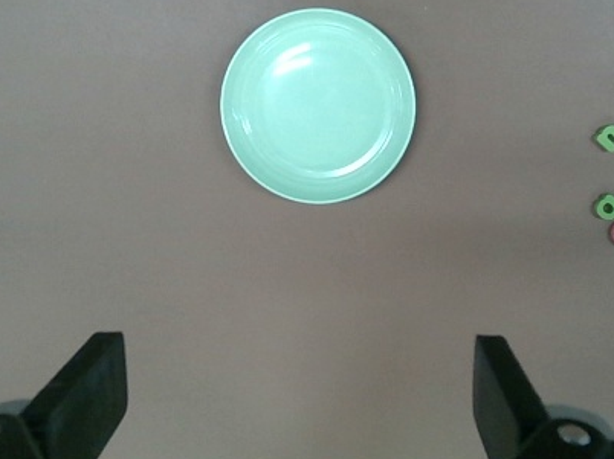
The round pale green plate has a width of 0.199 m.
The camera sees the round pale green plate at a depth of 0.624 m.
